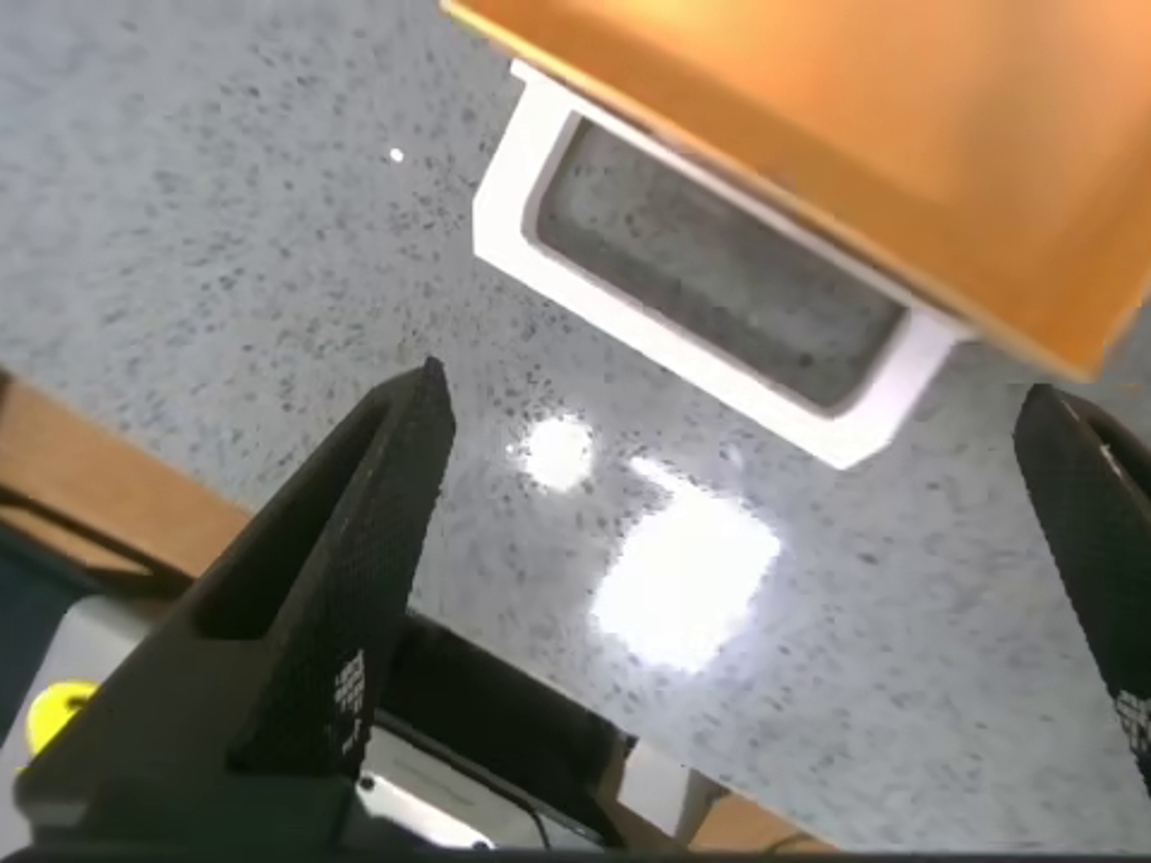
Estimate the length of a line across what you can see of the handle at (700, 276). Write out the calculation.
True size ≈ 14.6 cm
Endpoints: (494, 153), (912, 402)
Size in pixels = √((912 - 494)² + (402 - 153)²) = 487 px
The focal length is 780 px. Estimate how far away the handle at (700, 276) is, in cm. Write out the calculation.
Depth = focal length · true size / size in pixels = 780 · 14.6 / 487 = 23.4 cm
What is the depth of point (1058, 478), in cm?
11.2
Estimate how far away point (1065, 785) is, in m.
0.289
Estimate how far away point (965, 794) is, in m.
0.294
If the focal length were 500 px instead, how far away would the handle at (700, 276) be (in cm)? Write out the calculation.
Depth = focal length · true size / size in pixels = 500 · 14.6 / 487 = 15.0 cm
